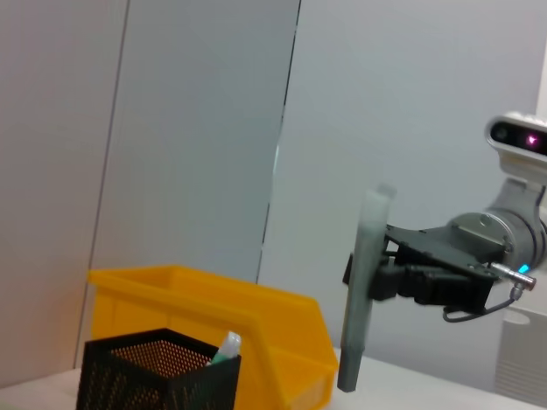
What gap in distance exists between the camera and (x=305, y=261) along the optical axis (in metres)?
0.926

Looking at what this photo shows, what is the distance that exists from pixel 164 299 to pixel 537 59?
69.0 cm

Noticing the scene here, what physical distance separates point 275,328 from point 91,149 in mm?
271

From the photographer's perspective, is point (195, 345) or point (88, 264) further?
point (88, 264)

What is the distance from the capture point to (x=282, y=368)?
0.548 m

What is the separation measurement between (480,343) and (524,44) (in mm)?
470

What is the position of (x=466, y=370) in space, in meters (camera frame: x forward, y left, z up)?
(0.848, -0.303, -0.260)

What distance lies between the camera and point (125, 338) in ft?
1.174

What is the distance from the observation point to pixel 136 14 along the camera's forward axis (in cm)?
59.4

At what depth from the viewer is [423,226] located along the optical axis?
0.873m

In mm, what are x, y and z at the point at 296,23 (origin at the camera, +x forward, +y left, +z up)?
(942, -40, 319)

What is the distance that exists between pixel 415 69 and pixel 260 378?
0.627 meters

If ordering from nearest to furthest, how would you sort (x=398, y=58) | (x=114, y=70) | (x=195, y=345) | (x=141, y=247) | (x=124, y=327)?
(x=195, y=345) → (x=124, y=327) → (x=114, y=70) → (x=141, y=247) → (x=398, y=58)

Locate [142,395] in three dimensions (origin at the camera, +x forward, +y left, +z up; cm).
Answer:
(30.3, 7.5, -10.9)

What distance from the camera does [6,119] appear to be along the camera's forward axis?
0.470 m

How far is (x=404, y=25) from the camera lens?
89.0 cm

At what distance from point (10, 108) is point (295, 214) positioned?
54.5 centimetres

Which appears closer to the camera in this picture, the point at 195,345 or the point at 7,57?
the point at 195,345

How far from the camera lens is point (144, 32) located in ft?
1.999

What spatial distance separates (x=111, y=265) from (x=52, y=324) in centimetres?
9.3

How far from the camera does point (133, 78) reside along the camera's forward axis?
23.67 inches

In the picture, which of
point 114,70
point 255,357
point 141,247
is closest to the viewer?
point 255,357

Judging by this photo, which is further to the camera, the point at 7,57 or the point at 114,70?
the point at 114,70
